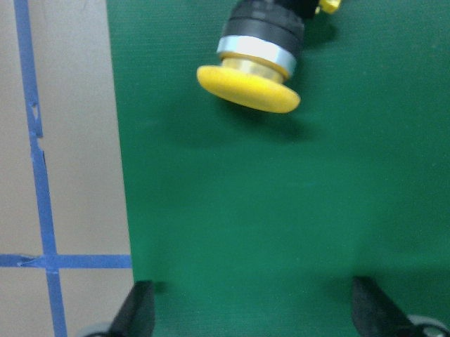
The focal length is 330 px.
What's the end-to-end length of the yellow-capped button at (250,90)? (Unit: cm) 4.0cm
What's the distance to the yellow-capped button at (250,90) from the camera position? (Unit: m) 0.119m
